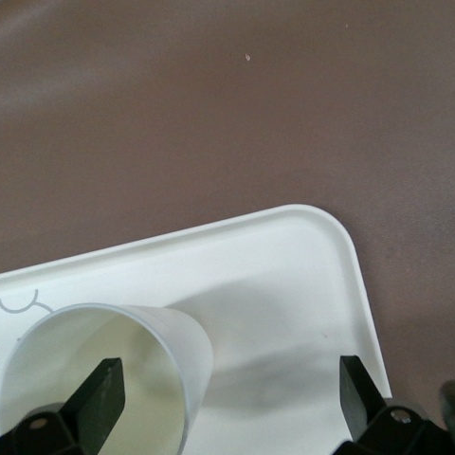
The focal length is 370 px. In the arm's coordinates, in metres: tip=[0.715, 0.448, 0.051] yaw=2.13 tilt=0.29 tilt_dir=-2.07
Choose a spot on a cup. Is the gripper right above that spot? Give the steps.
Cup: at (168, 374)
Where the gripper would land: (248, 342)
Gap right in the image: about -0.047 m
Gap up in the image: about -0.018 m
Image right, in the arm's axes = (cos(yaw), sin(yaw)) = (cos(2.13), sin(2.13)) = (-0.531, 0.848)
Image up, in the arm's axes = (-sin(yaw), cos(yaw)) = (-0.848, -0.531)
Move = gap right * image right + gap up * image up = -0.047 * (-0.531, 0.848) + (-0.018) * (-0.848, -0.531) = (0.040, -0.030) m
Goal = tip + move = (0.715, 0.448) + (0.040, -0.030) = (0.755, 0.418) m
Length of the move = sqrt(0.040^2 + (-0.030)^2) = 0.050 m
Lined up (within 0.02 m)? 0.050 >= 0.02, so no
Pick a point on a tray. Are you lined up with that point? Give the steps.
Tray: at (268, 280)
Where the gripper would land: (248, 342)
Gap right in the image: about 0.013 m
Gap up in the image: about 0.036 m
Image right, in the arm's axes = (cos(yaw), sin(yaw)) = (cos(2.13), sin(2.13)) = (-0.531, 0.848)
Image up, in the arm's axes = (-sin(yaw), cos(yaw)) = (-0.848, -0.531)
Move = gap right * image right + gap up * image up = 0.013 * (-0.531, 0.848) + 0.036 * (-0.848, -0.531) = (-0.037, -0.008) m
Goal = tip + move = (0.715, 0.448) + (-0.037, -0.008) = (0.678, 0.440) m
Length of the move = sqrt((-0.037)^2 + (-0.008)^2) = 0.038 m
Lined up (within 0.02 m)? 0.038 >= 0.02, so no
